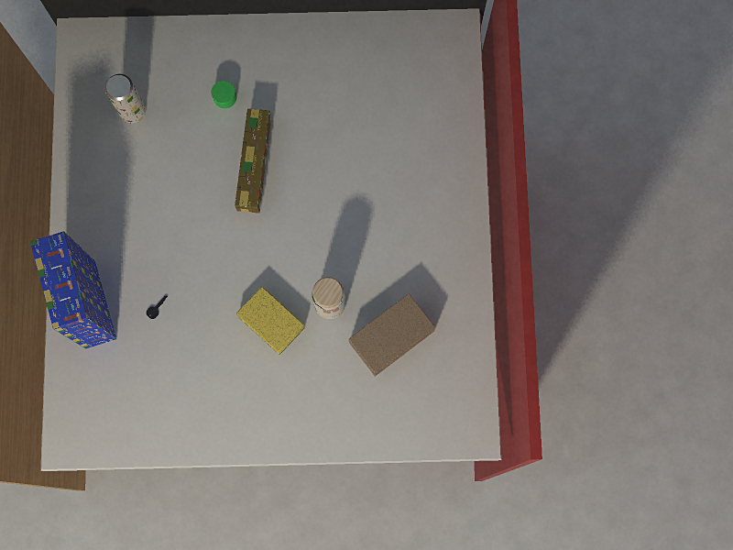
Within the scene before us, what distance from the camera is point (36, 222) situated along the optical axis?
2602 millimetres

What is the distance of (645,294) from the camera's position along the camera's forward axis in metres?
3.10

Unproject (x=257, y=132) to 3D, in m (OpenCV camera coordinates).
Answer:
(-0.211, -0.277, 2.222)

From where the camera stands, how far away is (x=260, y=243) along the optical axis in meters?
2.22

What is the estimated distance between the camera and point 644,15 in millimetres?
3272

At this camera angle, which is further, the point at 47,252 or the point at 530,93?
the point at 530,93

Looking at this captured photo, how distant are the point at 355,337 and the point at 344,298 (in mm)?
76

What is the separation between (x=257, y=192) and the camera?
7.207 ft

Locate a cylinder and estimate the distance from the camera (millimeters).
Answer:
(224, 94), 2250 millimeters

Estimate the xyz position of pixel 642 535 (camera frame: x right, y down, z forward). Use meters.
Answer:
(0.716, 0.676, 2.966)

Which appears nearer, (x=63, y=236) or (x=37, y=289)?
(x=63, y=236)

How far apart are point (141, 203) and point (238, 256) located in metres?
0.22

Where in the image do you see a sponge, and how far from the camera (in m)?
(270, 320), 2.151 m

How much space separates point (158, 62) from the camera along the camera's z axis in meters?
2.30

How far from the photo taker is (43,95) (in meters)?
2.69

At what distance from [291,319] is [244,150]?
344 mm

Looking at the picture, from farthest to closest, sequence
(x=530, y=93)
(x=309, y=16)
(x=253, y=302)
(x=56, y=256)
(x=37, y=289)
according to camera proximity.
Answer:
(x=530, y=93) → (x=37, y=289) → (x=309, y=16) → (x=253, y=302) → (x=56, y=256)

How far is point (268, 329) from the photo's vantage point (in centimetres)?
214.8

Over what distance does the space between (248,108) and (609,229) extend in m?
1.29
